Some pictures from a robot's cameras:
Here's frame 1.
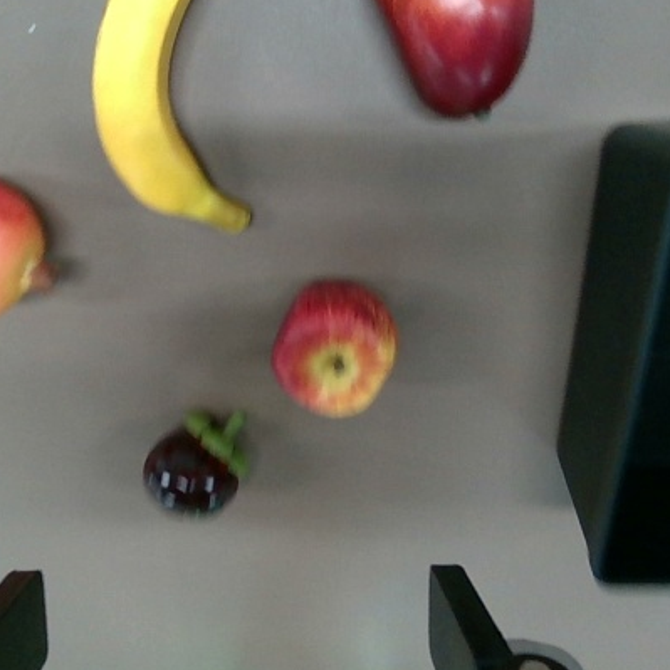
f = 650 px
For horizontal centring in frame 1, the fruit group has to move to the right.
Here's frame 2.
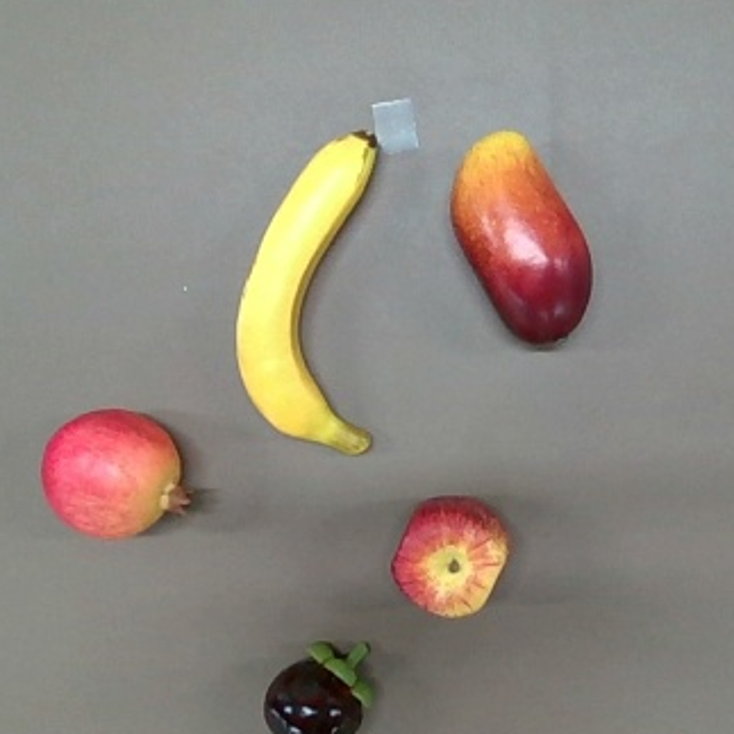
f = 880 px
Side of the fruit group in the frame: right.
